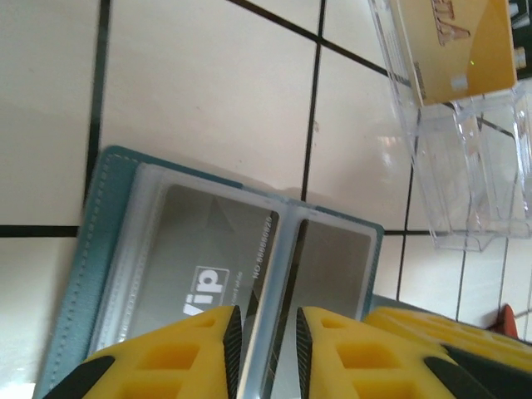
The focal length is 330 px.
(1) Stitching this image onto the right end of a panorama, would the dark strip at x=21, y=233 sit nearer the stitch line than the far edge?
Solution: yes
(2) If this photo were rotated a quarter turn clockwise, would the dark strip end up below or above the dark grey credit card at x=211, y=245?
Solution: above
